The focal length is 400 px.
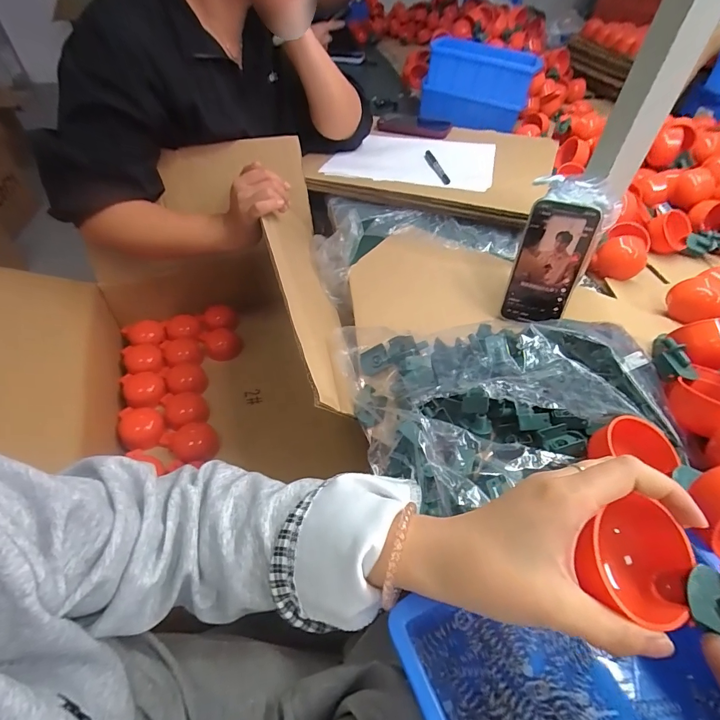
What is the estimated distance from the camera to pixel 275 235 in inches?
22.23

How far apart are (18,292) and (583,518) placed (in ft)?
2.521

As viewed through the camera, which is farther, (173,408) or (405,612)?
(173,408)

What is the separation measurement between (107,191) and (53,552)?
53.7cm

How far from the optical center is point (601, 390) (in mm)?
380

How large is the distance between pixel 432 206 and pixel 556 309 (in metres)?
0.314

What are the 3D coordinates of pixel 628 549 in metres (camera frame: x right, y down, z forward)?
(0.150, 0.106, 0.221)

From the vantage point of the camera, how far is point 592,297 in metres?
0.562

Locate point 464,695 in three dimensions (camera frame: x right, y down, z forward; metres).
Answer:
(0.068, 0.218, 0.258)

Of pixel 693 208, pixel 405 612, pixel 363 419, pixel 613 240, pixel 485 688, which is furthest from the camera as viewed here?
pixel 693 208

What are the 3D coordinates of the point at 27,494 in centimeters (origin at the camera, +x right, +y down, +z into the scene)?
(-18.4, 7.5, 21.9)

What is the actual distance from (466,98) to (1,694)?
1185 millimetres

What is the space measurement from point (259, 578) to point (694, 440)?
38.7 centimetres

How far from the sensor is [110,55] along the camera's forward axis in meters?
0.500

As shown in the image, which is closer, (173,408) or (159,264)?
(173,408)

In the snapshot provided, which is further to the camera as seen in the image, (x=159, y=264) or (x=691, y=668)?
(x=159, y=264)

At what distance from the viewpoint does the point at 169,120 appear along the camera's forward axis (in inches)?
24.35

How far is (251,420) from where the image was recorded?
2.184 ft

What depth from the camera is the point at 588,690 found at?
0.858 ft

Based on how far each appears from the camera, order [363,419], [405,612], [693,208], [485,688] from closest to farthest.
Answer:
[405,612]
[485,688]
[363,419]
[693,208]

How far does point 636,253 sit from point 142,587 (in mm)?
692

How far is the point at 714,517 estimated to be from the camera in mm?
243

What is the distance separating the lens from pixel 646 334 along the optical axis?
511 mm
